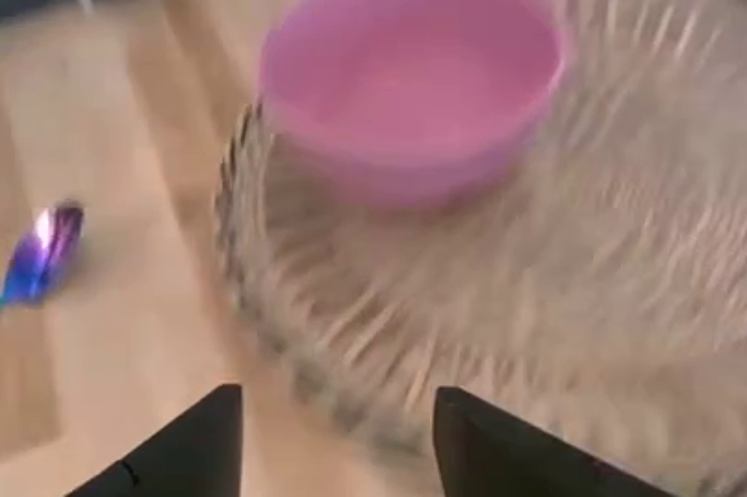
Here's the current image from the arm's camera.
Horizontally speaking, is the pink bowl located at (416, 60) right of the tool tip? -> yes
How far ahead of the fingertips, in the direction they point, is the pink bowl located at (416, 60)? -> 0.294 m
